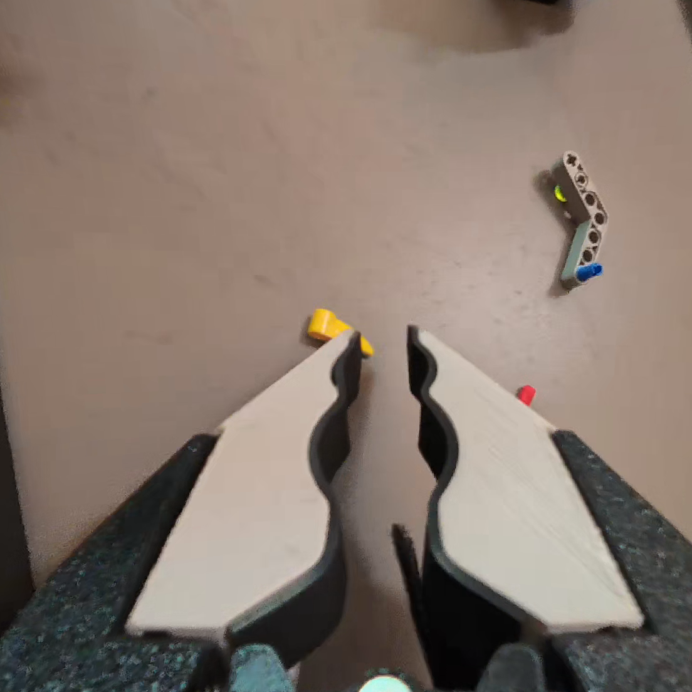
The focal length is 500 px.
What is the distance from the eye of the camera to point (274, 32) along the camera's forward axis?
0.637ft

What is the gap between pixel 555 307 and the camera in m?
0.187

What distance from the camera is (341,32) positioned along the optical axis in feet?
0.652

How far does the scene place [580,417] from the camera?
178 mm

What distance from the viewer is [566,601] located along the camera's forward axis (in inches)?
2.38

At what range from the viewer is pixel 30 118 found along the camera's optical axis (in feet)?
0.570

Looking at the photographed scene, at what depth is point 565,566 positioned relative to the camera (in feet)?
0.213

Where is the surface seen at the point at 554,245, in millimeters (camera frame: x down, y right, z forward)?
(-38, 82, 193)

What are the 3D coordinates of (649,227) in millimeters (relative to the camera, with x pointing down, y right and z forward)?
(-47, 126, 201)

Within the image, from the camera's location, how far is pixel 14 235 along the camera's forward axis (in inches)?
6.48

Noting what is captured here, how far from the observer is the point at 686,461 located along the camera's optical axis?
0.589 feet

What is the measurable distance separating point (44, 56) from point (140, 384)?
0.360 ft

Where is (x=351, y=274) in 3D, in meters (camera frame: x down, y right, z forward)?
(-0.023, 0.004, 0.178)
